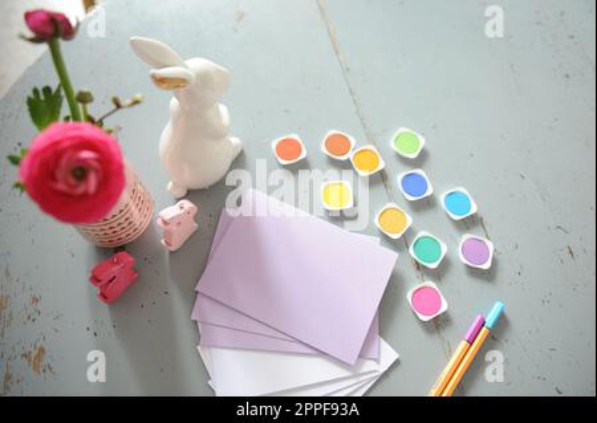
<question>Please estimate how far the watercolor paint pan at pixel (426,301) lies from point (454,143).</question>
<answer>around 0.143 metres</answer>
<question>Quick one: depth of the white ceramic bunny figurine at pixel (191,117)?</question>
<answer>around 0.586 metres</answer>
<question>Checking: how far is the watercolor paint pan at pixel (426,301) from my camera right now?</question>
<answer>around 0.623 metres</answer>
